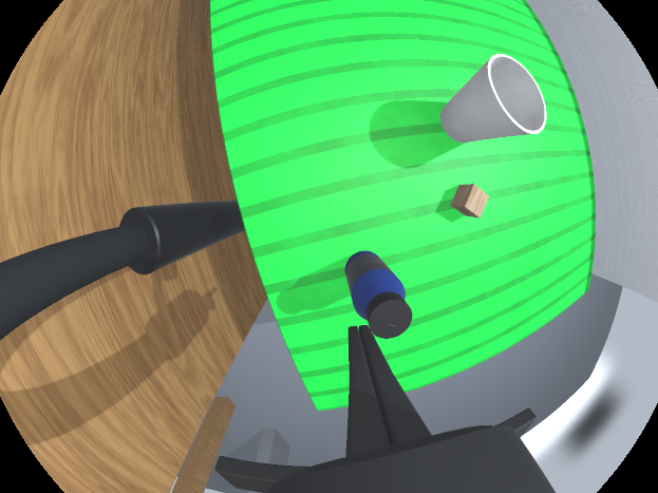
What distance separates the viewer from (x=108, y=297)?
0.676 ft

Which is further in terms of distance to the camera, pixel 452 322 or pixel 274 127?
pixel 452 322

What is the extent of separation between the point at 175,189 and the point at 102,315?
0.335 meters

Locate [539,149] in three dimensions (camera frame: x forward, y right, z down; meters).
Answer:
(0.215, 0.321, -0.149)

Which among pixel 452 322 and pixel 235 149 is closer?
pixel 235 149

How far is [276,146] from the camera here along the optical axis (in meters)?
0.219

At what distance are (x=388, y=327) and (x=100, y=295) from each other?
0.359 meters

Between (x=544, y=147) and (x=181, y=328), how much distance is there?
71.4 centimetres

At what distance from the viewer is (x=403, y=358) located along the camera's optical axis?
276mm

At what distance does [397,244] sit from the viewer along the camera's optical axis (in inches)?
9.55

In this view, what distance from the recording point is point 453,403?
4.741 ft

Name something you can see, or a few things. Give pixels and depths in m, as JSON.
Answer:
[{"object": "bottle", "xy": [377, 295], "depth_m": 0.149}, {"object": "cup", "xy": [486, 109], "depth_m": 0.129}, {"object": "block", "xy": [470, 201], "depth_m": 0.202}]

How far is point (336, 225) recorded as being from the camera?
0.779ft

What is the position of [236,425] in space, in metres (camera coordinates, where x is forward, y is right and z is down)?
(1.467, -0.843, 1.622)

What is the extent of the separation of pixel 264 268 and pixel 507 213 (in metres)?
0.321

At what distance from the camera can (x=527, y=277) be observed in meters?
0.256

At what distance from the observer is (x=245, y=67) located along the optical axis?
0.644ft

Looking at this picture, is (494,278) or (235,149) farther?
(494,278)
